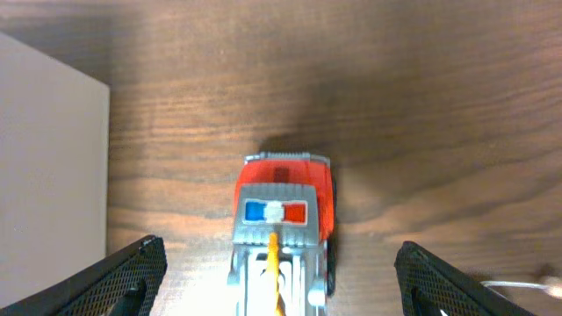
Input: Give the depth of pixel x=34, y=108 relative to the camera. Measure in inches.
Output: Maybe 7 in.
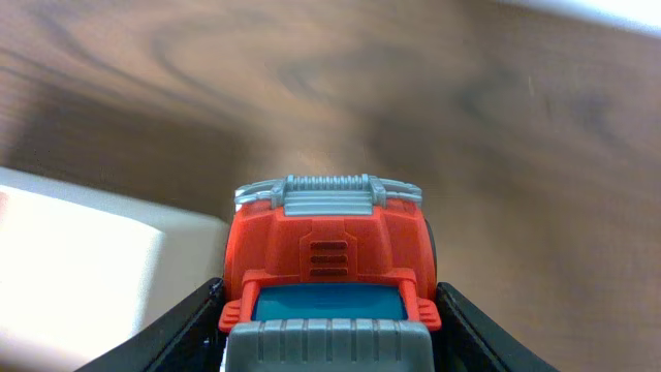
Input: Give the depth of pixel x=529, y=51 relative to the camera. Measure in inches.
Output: Maybe 10 in.
